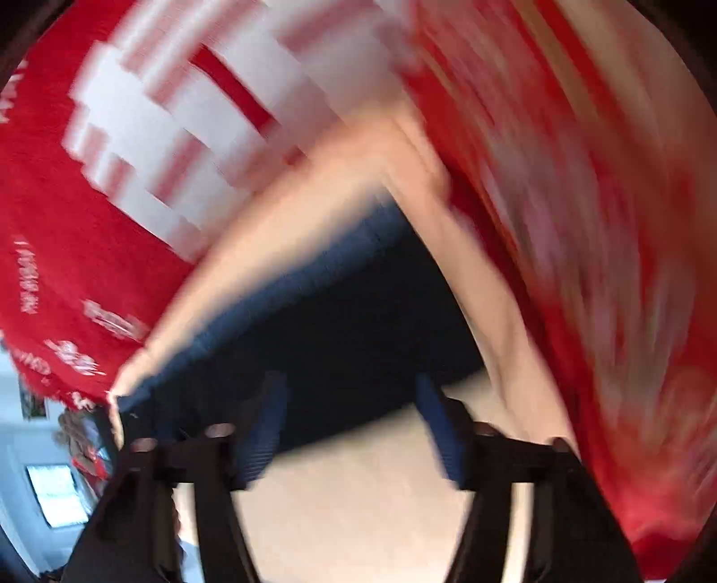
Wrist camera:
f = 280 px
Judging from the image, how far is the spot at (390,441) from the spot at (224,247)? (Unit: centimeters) 25.3 cm or so.
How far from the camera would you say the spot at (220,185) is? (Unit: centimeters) About 22.9 cm from the camera.
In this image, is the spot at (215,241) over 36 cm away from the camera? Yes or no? no
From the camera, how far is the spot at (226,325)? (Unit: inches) Somewhere near 10.4 in.
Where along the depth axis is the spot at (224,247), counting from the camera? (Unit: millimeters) It's roughly 278 mm from the lens.
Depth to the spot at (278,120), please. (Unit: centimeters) 19.3 cm.
